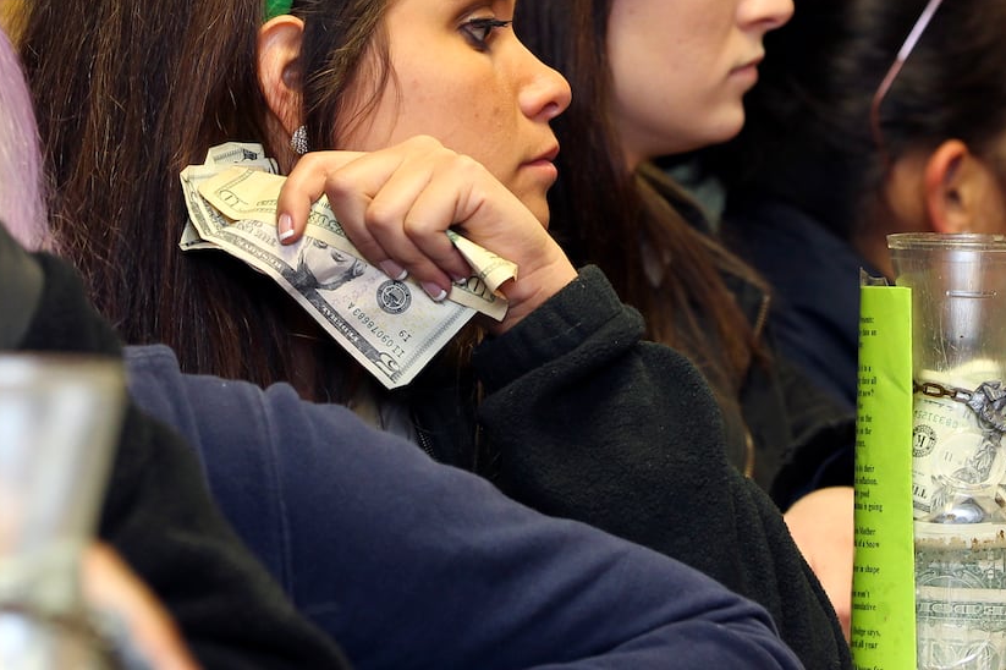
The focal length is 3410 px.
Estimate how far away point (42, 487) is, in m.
0.972
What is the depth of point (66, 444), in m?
0.971
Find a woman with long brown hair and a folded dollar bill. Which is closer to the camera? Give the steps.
Woman with long brown hair: at (646, 21), depth ≈ 170.2 cm
Folded dollar bill: at (334, 265), depth ≈ 137.9 cm
Compare the depths: 137.9 < 170.2
Closer: folded dollar bill
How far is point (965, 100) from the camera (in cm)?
183.5
